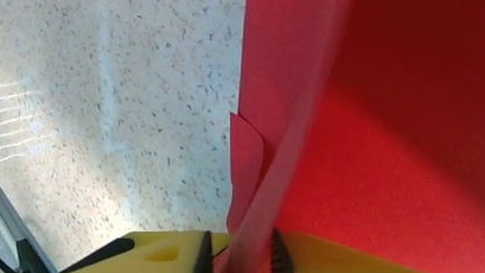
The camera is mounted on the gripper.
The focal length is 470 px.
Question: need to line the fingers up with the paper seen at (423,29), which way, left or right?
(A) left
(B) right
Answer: B

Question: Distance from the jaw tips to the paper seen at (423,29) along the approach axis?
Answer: 25 millimeters.

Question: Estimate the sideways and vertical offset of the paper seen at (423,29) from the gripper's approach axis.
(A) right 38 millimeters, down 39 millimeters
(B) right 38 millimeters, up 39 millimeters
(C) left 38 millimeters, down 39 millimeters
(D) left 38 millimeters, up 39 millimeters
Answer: B

